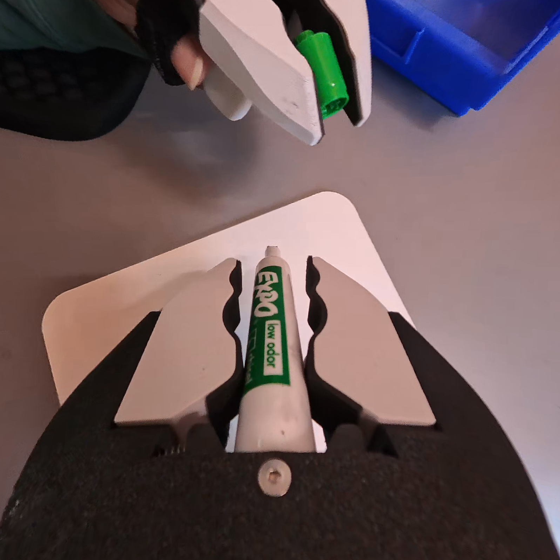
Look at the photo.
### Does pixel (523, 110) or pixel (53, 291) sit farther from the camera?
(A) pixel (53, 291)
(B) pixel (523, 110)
(B)

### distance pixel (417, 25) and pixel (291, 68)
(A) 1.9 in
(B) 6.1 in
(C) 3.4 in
(B)

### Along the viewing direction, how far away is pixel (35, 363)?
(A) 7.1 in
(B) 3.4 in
(A)

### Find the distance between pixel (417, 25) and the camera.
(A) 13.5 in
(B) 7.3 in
(B)

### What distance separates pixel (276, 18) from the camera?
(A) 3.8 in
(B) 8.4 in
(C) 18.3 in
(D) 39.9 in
(A)

